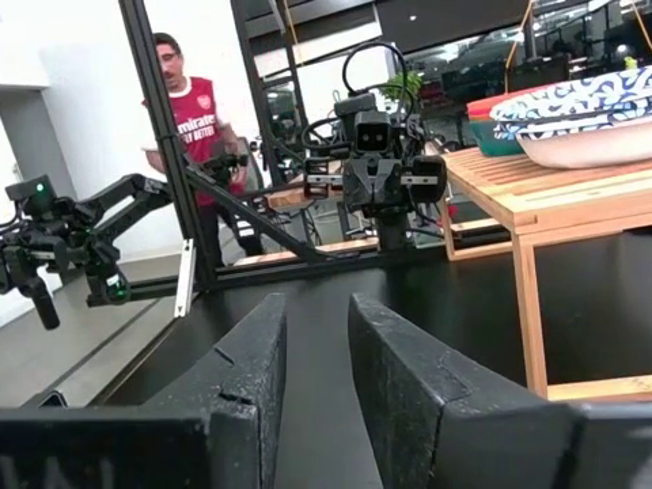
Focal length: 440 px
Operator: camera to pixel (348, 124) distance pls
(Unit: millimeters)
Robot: 645
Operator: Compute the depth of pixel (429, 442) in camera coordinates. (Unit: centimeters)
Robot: 6.4
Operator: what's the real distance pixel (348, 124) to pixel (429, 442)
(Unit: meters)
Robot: 0.615
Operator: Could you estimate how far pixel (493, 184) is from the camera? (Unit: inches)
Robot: 17.6
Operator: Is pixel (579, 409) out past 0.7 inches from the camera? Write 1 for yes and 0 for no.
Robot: 1
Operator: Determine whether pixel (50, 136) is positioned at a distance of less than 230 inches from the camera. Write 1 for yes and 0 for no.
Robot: 1
